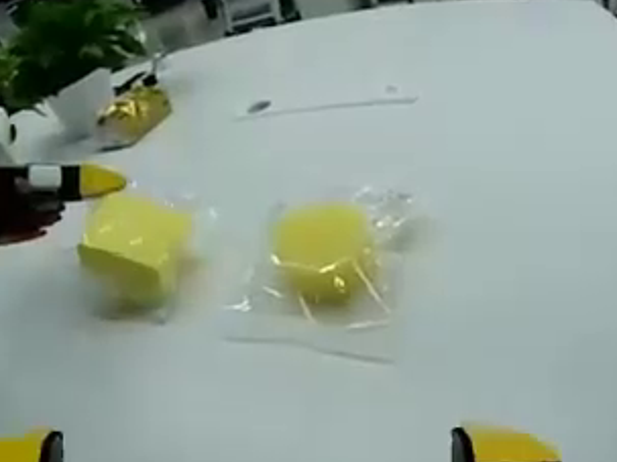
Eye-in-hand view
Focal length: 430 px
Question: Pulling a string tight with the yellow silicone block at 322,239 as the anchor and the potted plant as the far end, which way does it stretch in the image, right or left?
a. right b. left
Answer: b.

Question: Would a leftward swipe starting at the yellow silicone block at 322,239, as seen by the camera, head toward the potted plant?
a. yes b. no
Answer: a.

